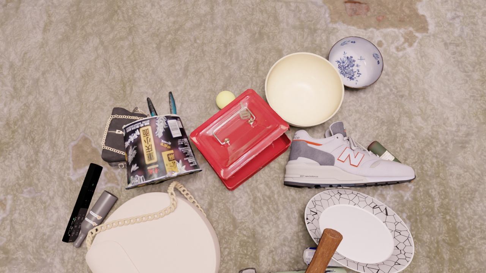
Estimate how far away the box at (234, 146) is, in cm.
67.1
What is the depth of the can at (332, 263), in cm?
62.3
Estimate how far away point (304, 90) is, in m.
0.657
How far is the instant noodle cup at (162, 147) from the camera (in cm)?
63.2
